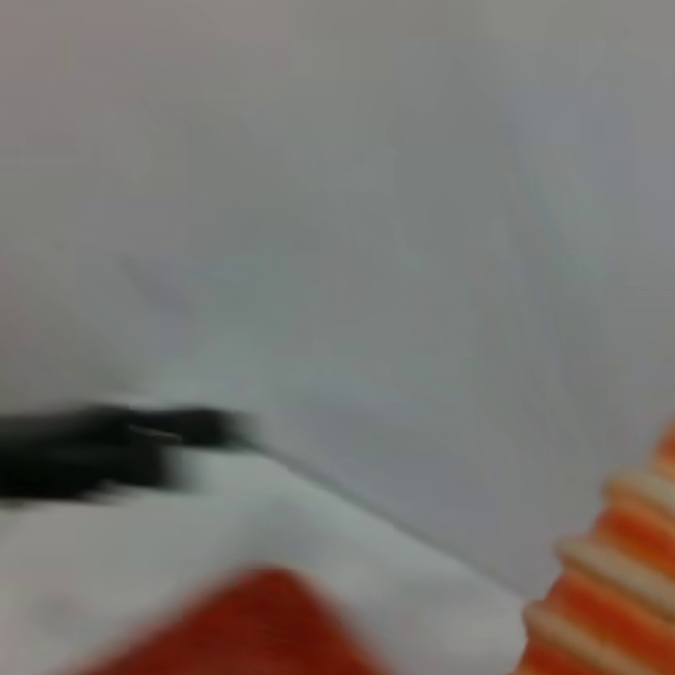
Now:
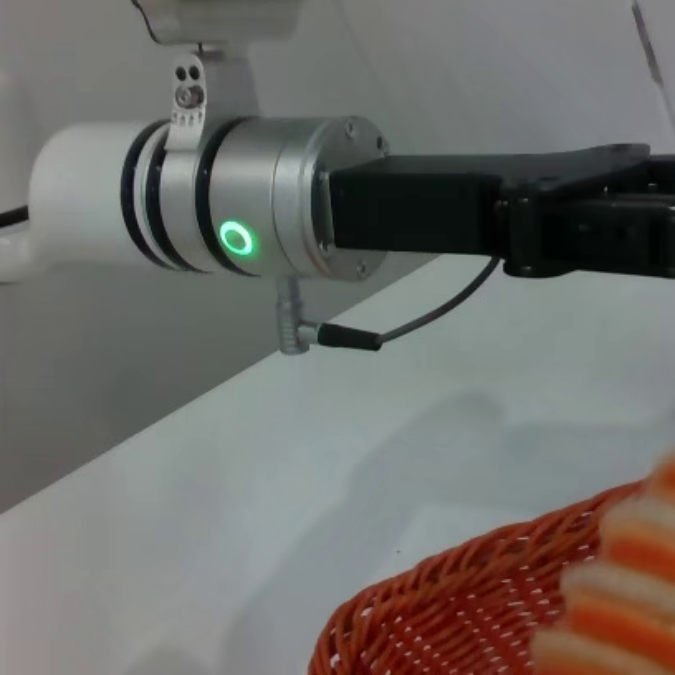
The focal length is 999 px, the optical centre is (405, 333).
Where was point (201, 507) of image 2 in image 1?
out of view
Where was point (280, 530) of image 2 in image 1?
out of view
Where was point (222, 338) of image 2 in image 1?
out of view
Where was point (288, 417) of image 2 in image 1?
out of view
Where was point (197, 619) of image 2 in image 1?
out of view
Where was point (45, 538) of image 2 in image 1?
out of view
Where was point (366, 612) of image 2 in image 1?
out of view
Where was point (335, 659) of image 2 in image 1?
out of view
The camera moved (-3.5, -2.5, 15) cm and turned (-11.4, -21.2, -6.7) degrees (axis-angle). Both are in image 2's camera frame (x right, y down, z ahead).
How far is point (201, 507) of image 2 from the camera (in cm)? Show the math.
Match in image 1: out of view, so can't triangulate
Depth: about 62.3 cm
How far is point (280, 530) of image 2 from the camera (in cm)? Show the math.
Match in image 1: out of view, so can't triangulate
Depth: about 57.1 cm
